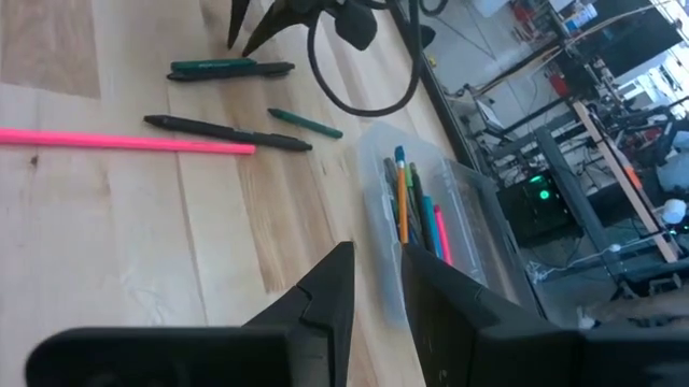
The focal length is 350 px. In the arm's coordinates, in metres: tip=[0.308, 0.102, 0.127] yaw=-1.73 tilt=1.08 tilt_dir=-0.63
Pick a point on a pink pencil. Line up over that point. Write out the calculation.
Pink pencil: at (17, 138)
Where the gripper would land: (198, 325)
Offset right in the picture ≈ -0.114 m
Offset up in the picture ≈ 0.081 m
Picture right, in the arm's axes = (cos(yaw), sin(yaw)) = (cos(-1.73), sin(-1.73)) = (-0.159, -0.987)
Picture up, in the arm's axes = (-sin(yaw), cos(yaw)) = (0.987, -0.159)
Move = offset right × picture right + offset up × picture up = -0.114 × (-0.159, -0.987) + 0.081 × (0.987, -0.159) = (0.098, 0.100) m
Target = tip + move = (0.308, 0.102) + (0.098, 0.100) = (0.406, 0.202) m
Length of the move = √(0.098² + 0.100²) = 0.140 m
Lined up before the move (within 0.02 m)? 0.140 ≥ 0.02, so no
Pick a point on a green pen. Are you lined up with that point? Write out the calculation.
Green pen: at (278, 113)
Where the gripper would land: (198, 325)
Offset right in the picture ≈ 0.034 m
Offset up in the picture ≈ 0.196 m
Picture right, in the arm's axes = (cos(yaw), sin(yaw)) = (cos(-1.73), sin(-1.73)) = (-0.159, -0.987)
Picture up, in the arm's axes = (-sin(yaw), cos(yaw)) = (0.987, -0.159)
Move = offset right × picture right + offset up × picture up = 0.034 × (-0.159, -0.987) + 0.196 × (0.987, -0.159) = (0.188, -0.065) m
Target = tip + move = (0.308, 0.102) + (0.188, -0.065) = (0.496, 0.037) m
Length of the move = √(0.188² + (-0.065)²) = 0.199 m
Lined up (within 0.02 m)? 0.199 ≥ 0.02, so no
